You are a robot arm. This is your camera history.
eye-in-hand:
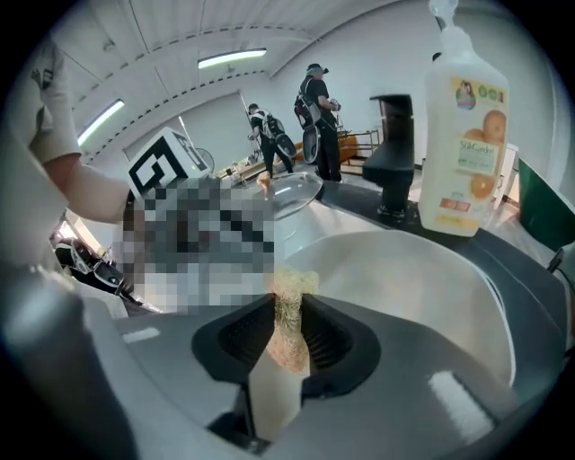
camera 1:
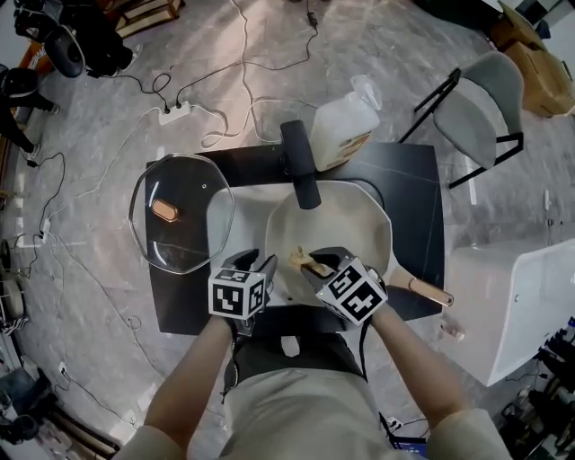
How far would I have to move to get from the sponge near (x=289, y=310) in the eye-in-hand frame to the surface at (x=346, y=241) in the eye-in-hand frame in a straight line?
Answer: 15.4 centimetres
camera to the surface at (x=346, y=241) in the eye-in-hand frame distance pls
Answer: 21.3 centimetres
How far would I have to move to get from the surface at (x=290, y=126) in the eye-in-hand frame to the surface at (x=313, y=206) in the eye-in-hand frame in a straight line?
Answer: 431.6 centimetres
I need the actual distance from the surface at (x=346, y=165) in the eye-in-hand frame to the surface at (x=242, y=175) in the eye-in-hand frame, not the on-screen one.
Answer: 251.8 centimetres
